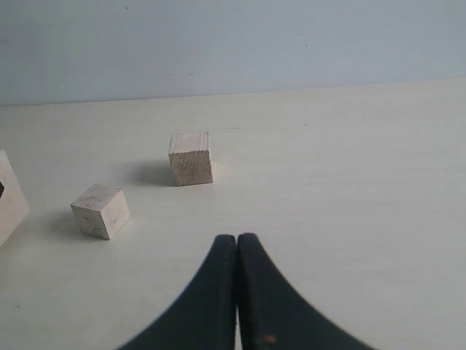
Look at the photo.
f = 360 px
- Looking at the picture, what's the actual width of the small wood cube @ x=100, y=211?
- 2.3 inches.
